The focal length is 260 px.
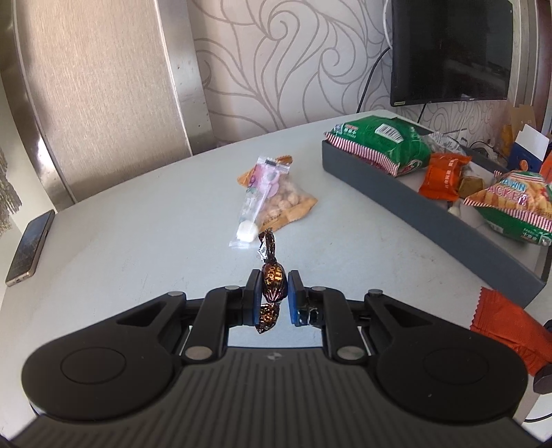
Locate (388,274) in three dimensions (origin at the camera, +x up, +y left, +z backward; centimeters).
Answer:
(-4.9, -9.8, -20.5)

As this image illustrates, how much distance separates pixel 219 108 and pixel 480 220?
1.681 ft

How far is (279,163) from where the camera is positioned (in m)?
0.26

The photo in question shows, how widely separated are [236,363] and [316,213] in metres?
0.23

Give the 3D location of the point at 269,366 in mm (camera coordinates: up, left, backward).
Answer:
(-35, 1, -54)

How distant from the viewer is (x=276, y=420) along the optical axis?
1.53 inches

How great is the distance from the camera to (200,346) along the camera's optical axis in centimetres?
6.3

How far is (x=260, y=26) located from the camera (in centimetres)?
43.0

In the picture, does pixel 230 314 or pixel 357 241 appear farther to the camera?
pixel 357 241

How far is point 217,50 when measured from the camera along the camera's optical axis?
0.43 meters

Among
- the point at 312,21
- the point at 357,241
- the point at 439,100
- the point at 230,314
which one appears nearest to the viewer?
the point at 230,314

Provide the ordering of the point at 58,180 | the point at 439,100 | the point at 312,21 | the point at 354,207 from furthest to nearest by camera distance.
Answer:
the point at 439,100 → the point at 312,21 → the point at 58,180 → the point at 354,207

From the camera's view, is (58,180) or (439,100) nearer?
(58,180)

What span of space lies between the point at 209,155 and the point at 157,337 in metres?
0.39

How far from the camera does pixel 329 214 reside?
274mm

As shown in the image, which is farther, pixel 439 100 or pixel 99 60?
pixel 439 100

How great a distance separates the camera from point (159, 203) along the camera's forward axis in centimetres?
32.8

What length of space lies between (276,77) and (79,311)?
0.56 meters

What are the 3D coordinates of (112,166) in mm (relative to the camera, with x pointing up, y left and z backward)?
(102, 324, -433)

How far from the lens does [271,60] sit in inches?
19.15

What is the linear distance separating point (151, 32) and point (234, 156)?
279mm

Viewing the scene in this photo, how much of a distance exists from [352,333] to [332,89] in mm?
633

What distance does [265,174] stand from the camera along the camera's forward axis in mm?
262
